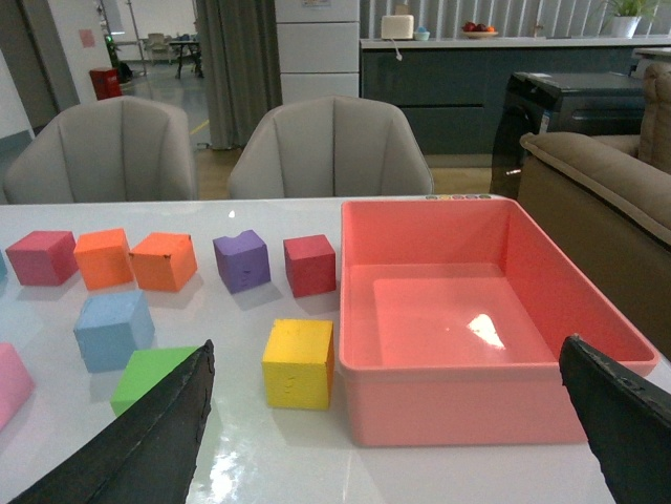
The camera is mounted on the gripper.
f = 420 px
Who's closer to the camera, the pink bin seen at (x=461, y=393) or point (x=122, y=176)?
pink bin seen at (x=461, y=393)
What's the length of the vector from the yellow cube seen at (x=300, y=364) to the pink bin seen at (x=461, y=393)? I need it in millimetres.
140
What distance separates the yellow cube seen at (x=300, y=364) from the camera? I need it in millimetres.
374
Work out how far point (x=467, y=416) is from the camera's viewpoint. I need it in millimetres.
343
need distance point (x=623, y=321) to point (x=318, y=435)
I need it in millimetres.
282
